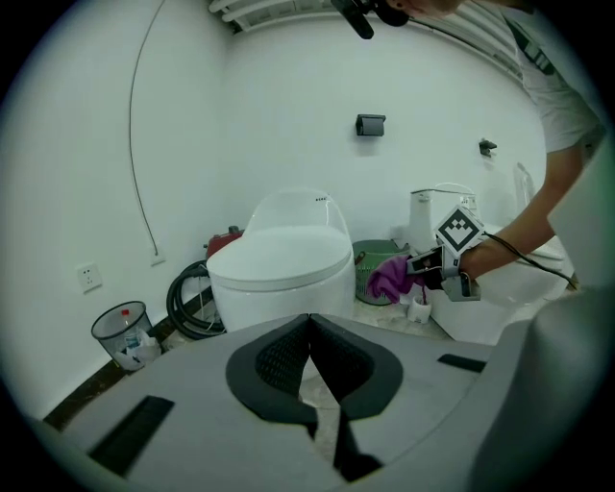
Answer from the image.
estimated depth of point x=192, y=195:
74 cm
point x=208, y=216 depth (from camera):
88 cm
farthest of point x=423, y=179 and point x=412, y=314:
Point x=423, y=179
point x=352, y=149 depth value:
86 cm
